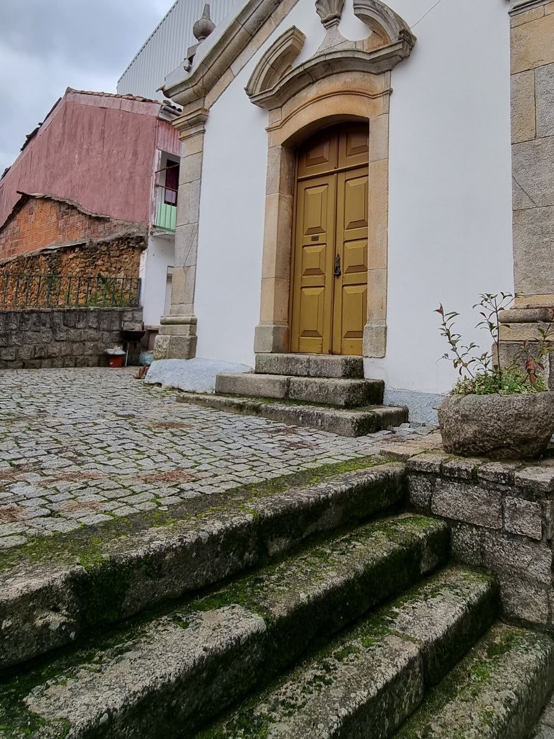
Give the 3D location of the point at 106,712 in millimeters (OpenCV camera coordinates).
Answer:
(-378, 769, 1522)

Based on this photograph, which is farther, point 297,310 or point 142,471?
point 297,310

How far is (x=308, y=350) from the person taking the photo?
5454mm

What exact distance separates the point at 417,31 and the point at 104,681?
4.73 meters

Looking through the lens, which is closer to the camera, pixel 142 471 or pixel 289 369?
pixel 142 471

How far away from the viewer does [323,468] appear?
10.1 feet

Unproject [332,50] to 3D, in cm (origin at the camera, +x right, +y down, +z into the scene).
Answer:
(50, -291, 477)

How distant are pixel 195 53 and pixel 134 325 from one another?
5959mm

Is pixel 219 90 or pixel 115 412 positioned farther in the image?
pixel 219 90

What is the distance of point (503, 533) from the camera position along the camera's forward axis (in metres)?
2.72

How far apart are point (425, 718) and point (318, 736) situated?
1.86 ft

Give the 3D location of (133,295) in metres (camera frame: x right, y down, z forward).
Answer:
(-3.12, -1.70, 12.86)

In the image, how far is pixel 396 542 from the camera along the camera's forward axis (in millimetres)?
2595

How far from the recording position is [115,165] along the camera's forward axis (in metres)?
14.8

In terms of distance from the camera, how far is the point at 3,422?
438cm

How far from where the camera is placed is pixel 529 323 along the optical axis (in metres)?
3.58

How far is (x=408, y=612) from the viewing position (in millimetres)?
2385

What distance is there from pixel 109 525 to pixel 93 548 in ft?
0.82

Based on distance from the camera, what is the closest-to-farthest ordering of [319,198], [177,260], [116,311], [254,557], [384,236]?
[254,557] < [384,236] < [319,198] < [177,260] < [116,311]

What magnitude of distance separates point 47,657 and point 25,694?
0.47 ft

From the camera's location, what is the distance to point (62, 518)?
2370 mm

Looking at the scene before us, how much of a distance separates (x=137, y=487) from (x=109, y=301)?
9.84 meters

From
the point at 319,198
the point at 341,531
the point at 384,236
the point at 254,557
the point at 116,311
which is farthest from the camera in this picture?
the point at 116,311
